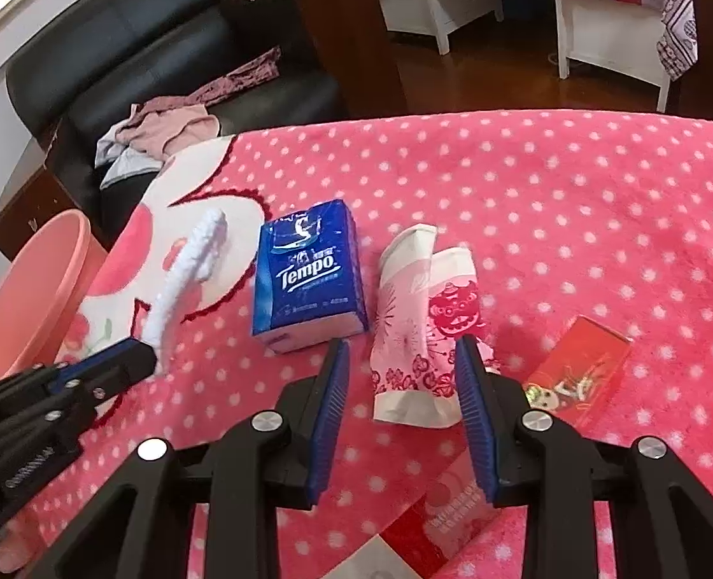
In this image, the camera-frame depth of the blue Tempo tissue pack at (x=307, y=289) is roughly 18 centimetres.
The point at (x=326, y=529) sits 15 centimetres from the camera.
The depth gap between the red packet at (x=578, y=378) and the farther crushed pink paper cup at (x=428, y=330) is 3 centimetres.
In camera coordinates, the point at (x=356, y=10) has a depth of 64 centimetres.
